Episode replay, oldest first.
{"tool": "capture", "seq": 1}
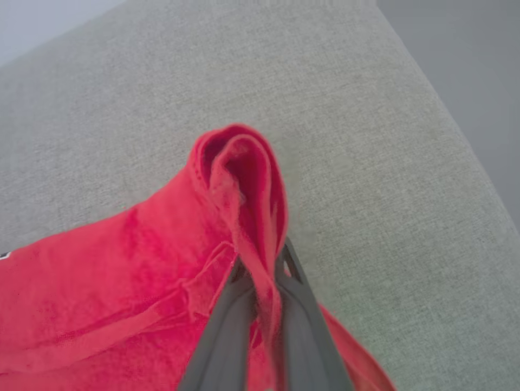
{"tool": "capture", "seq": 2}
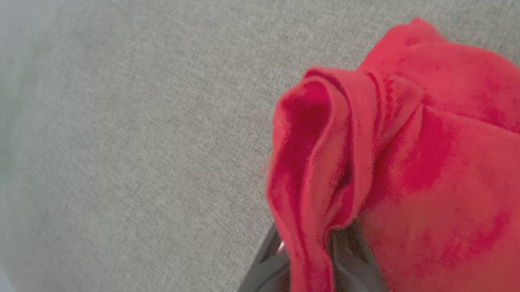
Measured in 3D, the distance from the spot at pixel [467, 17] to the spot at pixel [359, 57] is 45 millimetres.
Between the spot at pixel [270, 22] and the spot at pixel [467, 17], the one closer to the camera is the spot at pixel [467, 17].
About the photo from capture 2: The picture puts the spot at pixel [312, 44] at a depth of 150 millimetres.
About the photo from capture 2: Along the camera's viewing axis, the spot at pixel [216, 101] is 171 millimetres out.
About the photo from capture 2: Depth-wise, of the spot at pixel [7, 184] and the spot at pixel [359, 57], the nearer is the spot at pixel [359, 57].
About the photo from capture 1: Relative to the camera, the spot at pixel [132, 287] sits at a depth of 161 millimetres.
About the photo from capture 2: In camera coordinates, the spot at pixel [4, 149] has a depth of 278 millimetres.
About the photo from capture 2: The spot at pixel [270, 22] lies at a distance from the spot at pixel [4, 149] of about 241 millimetres.
